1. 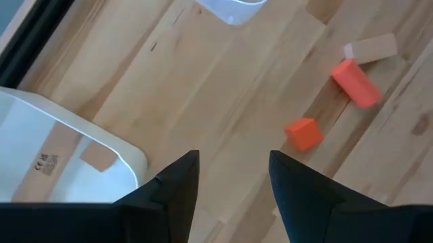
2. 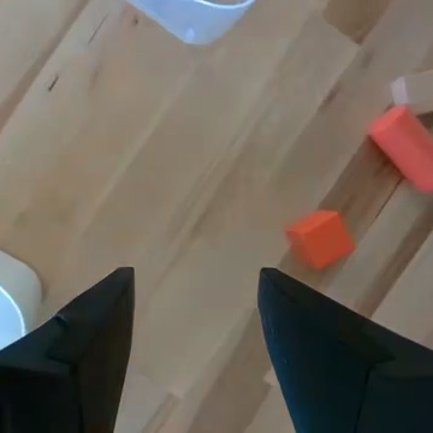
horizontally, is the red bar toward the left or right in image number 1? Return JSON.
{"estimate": "right"}
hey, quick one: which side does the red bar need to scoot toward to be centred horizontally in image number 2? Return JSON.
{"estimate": "left"}
